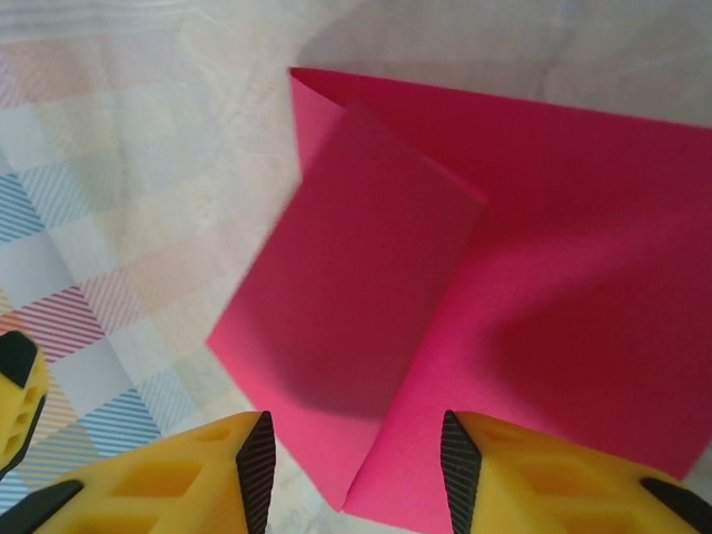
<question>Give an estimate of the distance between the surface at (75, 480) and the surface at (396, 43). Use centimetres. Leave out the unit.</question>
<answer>8.8</answer>
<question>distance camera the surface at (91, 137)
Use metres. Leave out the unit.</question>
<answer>0.241</answer>
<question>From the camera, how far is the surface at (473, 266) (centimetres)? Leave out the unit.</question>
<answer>8.7</answer>
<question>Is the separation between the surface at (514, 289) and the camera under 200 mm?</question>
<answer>Yes.</answer>
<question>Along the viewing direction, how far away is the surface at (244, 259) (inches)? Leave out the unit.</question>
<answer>6.5</answer>
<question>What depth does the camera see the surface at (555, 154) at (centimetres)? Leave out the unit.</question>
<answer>6.7</answer>
